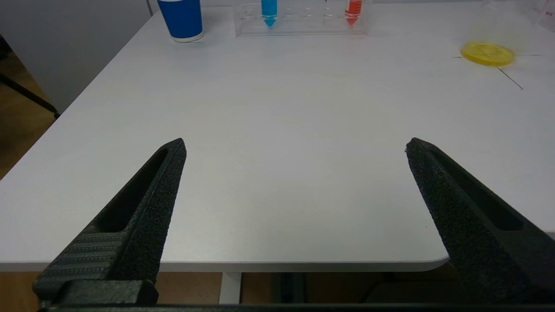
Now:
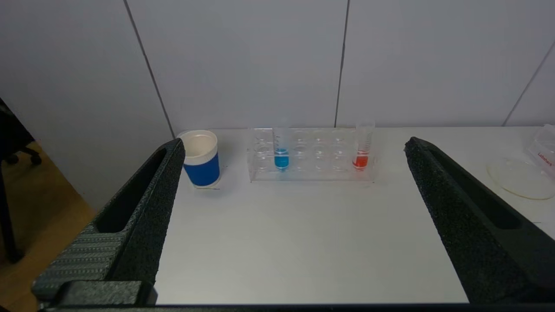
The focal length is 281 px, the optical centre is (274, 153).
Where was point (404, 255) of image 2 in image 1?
[401, 80]
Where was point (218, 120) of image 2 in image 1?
out of view
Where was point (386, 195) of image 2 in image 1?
[381, 41]
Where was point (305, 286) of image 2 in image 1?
[296, 102]
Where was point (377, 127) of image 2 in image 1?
out of view
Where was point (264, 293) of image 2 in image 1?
[251, 108]
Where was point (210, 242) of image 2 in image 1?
[190, 77]
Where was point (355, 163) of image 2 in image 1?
[348, 10]
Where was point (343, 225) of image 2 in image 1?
[335, 62]
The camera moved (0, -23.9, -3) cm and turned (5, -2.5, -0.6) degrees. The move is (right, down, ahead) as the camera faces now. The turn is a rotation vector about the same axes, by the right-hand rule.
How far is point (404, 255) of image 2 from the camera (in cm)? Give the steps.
In image 1: (401, 80)
Lens distortion: small
Corrected for the turn = (401, 80) rotated by (-5, 2.5, 0.6) degrees = (414, 106)
Parallax in y = 106 − 255 = -149 px
Pixels from centre = 106 − 153 = -47 px
Depth = (focal length × move down − pixels from centre × move ahead) ÷ parallax = (281 × (-23.9) − (-47) × (-3)) ÷ (-149) = (-6715.9 − 141) ÷ (-149) = -6856.9 ÷ (-149) = 46.0 cm
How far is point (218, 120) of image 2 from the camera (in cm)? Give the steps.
In image 1: out of view, so can't triangulate
Depth by eye ≈ 68.9 cm
